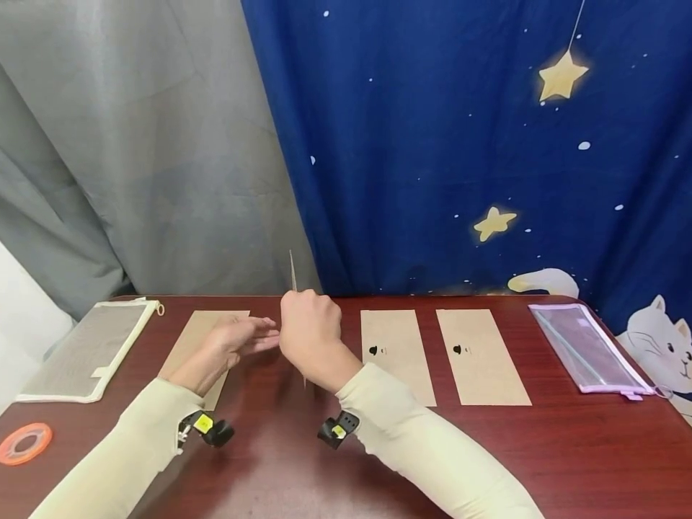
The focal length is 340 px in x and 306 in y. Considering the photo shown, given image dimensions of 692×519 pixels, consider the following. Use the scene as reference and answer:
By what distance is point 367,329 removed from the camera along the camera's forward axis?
0.637m

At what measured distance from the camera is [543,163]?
51.8 centimetres

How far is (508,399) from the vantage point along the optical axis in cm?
51.1

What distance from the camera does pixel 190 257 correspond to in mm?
653

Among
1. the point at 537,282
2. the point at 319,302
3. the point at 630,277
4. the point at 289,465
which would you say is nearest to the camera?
the point at 319,302

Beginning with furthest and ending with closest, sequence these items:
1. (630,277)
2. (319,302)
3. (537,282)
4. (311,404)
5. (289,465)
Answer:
(537,282), (630,277), (311,404), (289,465), (319,302)

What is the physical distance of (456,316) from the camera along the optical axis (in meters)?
0.664

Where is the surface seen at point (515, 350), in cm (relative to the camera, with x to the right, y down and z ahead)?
(30.4, 18.1, 59.4)

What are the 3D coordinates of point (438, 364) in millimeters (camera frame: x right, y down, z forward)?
(156, 198, 570)

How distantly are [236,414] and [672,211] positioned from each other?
2.390 ft

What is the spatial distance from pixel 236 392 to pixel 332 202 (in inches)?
14.02

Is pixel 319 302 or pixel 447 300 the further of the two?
pixel 447 300

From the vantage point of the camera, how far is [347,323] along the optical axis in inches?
25.61

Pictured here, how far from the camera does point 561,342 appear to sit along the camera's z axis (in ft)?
1.971

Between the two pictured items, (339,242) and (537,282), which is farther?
(537,282)

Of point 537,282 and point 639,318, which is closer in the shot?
point 639,318

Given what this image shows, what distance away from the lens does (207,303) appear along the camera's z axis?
2.258 feet

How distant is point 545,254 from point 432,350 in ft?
0.998

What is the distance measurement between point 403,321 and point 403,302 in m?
0.062

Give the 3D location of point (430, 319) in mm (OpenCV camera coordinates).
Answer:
(167, 130, 662)

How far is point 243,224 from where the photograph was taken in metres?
0.593

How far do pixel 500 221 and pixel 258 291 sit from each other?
1.590ft

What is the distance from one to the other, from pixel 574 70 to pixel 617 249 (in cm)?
35.8
